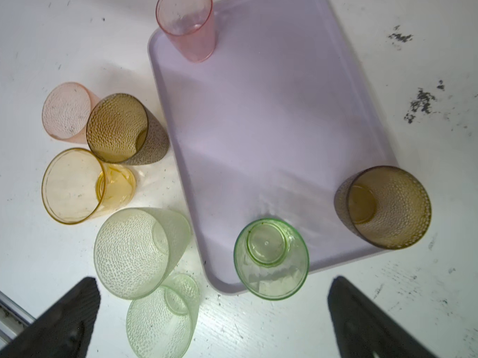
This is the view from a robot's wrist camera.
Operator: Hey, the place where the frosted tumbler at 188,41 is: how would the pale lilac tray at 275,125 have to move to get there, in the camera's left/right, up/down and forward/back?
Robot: Left by 11.8 cm, then up by 9.7 cm, then back by 3.3 cm.
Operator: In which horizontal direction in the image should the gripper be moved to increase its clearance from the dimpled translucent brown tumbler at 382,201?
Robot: Left.
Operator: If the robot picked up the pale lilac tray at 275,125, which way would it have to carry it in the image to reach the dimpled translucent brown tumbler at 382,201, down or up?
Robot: Down.
